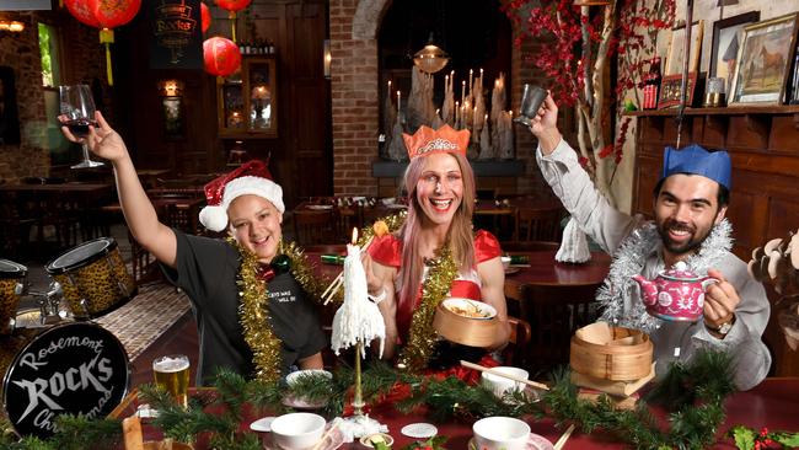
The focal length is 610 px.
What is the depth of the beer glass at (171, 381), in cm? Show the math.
Endpoints: (182, 355), (182, 406)
Actual size: about 13.0 cm
Size in the image = 406 - 355 = 51 px
Distance from the camera = focal length * actual size / size in the image = 610 * 13.0 / 51 = 155.5 cm
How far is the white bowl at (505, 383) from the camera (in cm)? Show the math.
Endpoints: (480, 375), (529, 378)
Actual size: about 11.8 cm
Size in the image = sqrt((529 - 480)^2 + (378 - 375)^2) = 49 px
Distance from the camera = focal length * actual size / size in the image = 610 * 11.8 / 49 = 146.9 cm
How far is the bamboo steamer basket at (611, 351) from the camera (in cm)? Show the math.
Endpoints: (570, 351), (653, 351)
Actual size: about 17.7 cm
Size in the image = 653 - 570 = 83 px
Distance from the camera = focal length * actual size / size in the image = 610 * 17.7 / 83 = 130.1 cm
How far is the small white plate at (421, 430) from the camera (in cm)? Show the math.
Endpoints: (399, 431), (438, 430)
Actual size: about 8.8 cm
Size in the image = sqrt((438 - 399)^2 + (431 - 430)^2) = 39 px
Distance from the camera = focal length * actual size / size in the image = 610 * 8.8 / 39 = 137.6 cm
